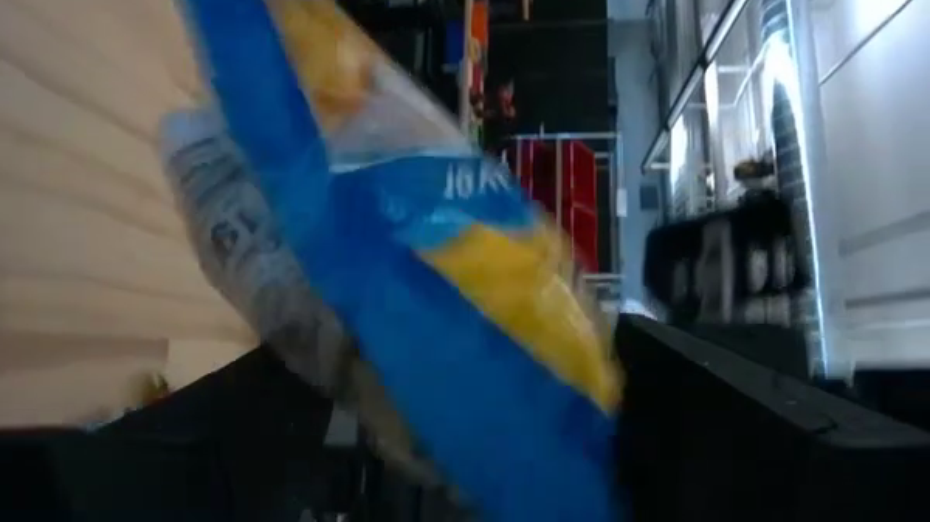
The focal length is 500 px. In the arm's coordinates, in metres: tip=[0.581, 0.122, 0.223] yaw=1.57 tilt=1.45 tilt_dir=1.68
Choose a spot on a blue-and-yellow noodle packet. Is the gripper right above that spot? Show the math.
Blue-and-yellow noodle packet: pixel (431, 256)
Spot straight below the gripper: left of the image
Gap right in the image ≈ -0.033 m, ignoring height (the point only appears right of the landing spot because of the viewpoint)
Gap up in the image ≈ 0.027 m
Image right, in the arm's axes = (cos(yaw), sin(yaw)) = (cos(1.57), sin(1.57)) = (0.001, 1.000)
Image up, in the arm's axes = (-sin(yaw), cos(yaw)) = (-1.000, 0.001)
Move = gap right × image right + gap up × image up = -0.033 × (0.001, 1.000) + 0.027 × (-1.000, 0.001) = (-0.027, -0.033) m
Target = tip + move = (0.581, 0.122) + (-0.027, -0.033) = (0.554, 0.089) m
Length of the move = √((-0.027)² + (-0.033)²) = 0.043 m
Lined up (within 0.02 m)? 0.043 ≥ 0.02, so no
